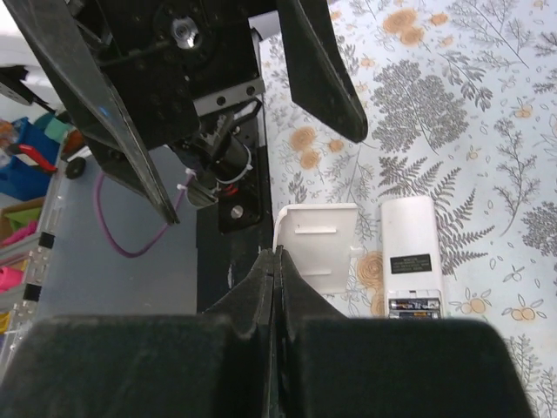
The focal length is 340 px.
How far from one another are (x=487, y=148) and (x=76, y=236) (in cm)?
69.5

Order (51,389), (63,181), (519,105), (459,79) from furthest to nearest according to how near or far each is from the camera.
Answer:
1. (63,181)
2. (459,79)
3. (519,105)
4. (51,389)

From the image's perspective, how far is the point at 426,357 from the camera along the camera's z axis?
0.104ft

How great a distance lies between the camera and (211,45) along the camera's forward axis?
195 mm

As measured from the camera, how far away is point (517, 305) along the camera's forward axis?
288mm

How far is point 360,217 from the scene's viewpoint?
390 millimetres

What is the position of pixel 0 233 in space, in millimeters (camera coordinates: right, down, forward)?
(-1590, 120, 1930)

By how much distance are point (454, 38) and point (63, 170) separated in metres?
0.828

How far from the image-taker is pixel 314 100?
18.4 centimetres

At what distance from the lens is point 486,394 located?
30 mm

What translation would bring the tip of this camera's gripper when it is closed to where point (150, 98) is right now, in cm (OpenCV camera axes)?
(-6.7, -8.0, 3.2)

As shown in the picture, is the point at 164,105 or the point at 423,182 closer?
the point at 164,105

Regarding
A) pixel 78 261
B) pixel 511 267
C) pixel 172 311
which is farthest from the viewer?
pixel 78 261

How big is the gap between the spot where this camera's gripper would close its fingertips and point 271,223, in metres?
0.299

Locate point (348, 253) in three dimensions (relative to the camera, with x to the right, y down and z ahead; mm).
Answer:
(31, 18, 150)

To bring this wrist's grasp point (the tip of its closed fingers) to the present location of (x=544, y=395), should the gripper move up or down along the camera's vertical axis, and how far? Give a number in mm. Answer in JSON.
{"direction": "down", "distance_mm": 120}

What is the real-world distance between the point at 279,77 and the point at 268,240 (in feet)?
0.928

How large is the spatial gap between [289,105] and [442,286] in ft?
1.115

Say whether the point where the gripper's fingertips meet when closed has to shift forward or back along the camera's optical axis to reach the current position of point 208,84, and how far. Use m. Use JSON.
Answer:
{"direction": "forward", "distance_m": 0.057}

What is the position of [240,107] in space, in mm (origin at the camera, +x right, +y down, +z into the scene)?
(-25, -69, 225)

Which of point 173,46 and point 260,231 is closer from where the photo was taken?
point 173,46

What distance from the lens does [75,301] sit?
1.896ft

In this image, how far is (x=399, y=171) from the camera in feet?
1.281

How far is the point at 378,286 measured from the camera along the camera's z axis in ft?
1.148

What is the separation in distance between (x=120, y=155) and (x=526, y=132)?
14.73 inches

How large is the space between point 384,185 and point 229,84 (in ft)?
0.790
